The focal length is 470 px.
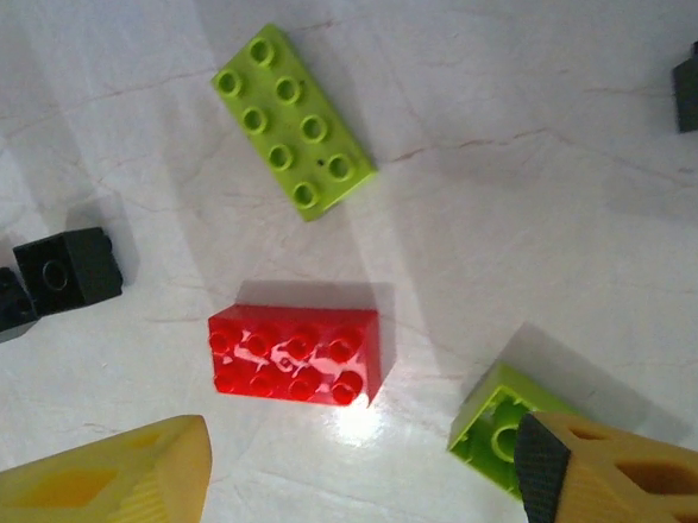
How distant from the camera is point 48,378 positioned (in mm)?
241

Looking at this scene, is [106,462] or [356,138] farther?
[356,138]

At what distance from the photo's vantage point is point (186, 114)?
187mm

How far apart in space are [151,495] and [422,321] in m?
0.119

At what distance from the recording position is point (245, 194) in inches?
7.33

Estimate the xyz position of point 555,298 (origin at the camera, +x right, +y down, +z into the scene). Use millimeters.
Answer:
(71, 13, 157)

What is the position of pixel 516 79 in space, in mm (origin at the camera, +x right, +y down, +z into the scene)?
(54, -59, 148)

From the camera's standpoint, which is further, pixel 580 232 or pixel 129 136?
pixel 129 136

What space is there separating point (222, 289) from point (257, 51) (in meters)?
0.094

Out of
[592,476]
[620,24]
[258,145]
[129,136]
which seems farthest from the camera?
[129,136]

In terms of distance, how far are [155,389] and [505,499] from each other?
16.1cm

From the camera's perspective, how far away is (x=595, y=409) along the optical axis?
16.0cm

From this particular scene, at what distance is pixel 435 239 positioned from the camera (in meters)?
0.166

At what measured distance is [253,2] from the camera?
0.170 metres

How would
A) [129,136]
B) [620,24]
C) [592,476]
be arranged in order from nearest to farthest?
1. [592,476]
2. [620,24]
3. [129,136]

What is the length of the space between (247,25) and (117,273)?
0.119 meters

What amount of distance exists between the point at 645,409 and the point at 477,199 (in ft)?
0.299

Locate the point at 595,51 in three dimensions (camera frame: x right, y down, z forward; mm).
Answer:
(75, -64, 140)

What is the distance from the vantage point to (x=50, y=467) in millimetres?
70

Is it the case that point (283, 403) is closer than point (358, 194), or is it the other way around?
point (358, 194)

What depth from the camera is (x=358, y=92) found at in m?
0.165

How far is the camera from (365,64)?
0.532ft

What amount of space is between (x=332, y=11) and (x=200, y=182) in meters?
0.083
